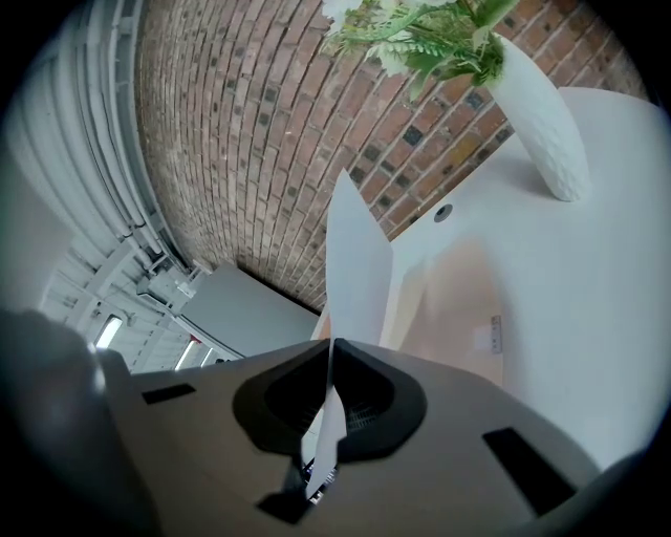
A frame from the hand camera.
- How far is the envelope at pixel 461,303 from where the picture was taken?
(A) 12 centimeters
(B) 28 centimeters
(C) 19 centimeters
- (C) 19 centimeters
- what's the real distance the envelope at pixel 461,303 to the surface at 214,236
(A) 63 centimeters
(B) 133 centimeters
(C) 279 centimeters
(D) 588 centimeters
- (B) 133 centimeters
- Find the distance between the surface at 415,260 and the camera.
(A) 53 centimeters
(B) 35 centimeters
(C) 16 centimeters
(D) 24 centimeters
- (B) 35 centimeters
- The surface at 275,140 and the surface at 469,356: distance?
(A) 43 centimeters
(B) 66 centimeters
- (B) 66 centimeters
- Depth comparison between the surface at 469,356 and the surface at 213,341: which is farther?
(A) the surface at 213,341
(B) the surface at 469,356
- (A) the surface at 213,341
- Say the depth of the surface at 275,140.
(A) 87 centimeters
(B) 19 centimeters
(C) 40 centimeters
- (C) 40 centimeters
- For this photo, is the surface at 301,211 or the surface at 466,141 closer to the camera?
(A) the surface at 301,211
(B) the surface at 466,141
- (B) the surface at 466,141
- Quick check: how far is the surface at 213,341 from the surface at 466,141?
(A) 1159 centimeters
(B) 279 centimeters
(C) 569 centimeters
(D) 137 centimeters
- (D) 137 centimeters
